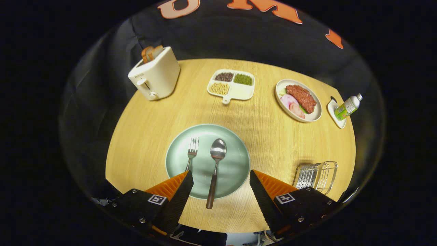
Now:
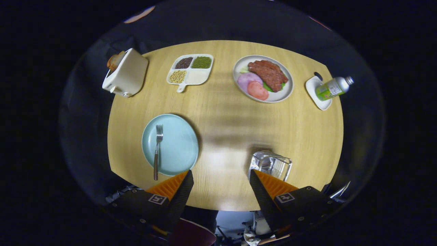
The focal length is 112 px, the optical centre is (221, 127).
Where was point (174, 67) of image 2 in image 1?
[214, 78]
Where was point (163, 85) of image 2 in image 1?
[200, 95]
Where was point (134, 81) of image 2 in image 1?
[166, 82]
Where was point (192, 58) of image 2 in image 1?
[232, 74]
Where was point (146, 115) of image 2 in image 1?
[175, 123]
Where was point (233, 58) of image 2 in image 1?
[269, 80]
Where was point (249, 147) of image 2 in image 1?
[294, 163]
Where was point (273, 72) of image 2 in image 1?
[306, 96]
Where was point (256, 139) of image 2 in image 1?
[299, 155]
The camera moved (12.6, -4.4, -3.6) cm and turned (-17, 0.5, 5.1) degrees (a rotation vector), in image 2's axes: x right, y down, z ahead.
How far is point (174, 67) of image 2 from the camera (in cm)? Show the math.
Match in image 1: (214, 78)
Lens distortion: too large to triangulate
Depth by eye ≈ 34.6 cm
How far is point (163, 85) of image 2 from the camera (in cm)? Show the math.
Match in image 1: (200, 95)
Lens distortion: too large to triangulate
Depth by eye ≈ 34.7 cm
